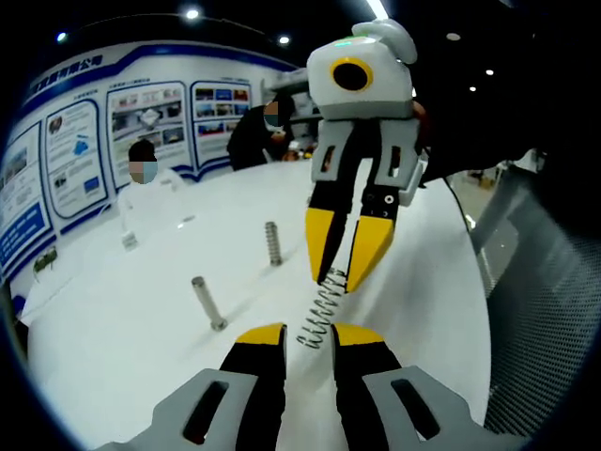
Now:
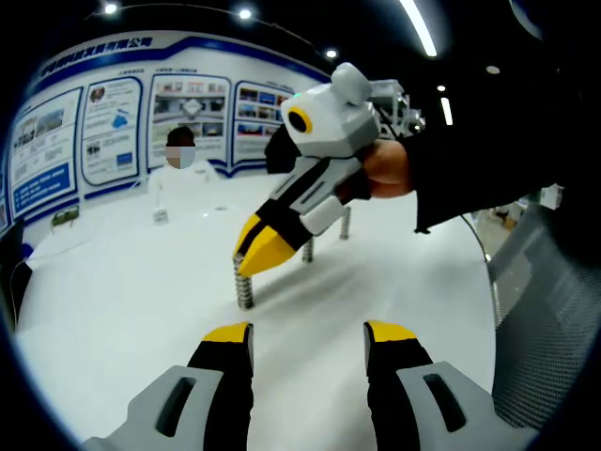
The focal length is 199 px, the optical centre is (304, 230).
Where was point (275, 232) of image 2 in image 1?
moved
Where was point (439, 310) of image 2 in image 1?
[426, 294]
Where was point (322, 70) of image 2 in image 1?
[276, 57]
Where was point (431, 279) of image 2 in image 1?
[412, 260]
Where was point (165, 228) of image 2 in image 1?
[140, 251]
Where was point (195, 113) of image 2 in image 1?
[154, 122]
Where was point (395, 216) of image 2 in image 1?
hidden
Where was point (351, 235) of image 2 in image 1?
hidden
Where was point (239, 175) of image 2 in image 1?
[206, 177]
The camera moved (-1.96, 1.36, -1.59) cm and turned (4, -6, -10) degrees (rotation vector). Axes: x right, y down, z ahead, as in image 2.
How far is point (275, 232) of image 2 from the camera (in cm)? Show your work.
In image 1: it moved, so can't triangulate
Depth by eye ≈ 14.5 cm
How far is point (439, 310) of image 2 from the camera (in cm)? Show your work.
In image 1: (426, 294)
Lens distortion: too large to triangulate
Depth by eye ≈ 17.5 cm
